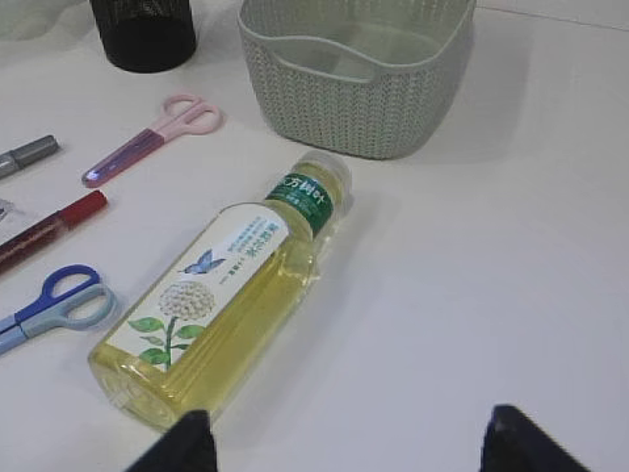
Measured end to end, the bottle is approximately 20cm.
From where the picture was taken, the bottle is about 34cm away.
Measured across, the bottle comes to 7cm.
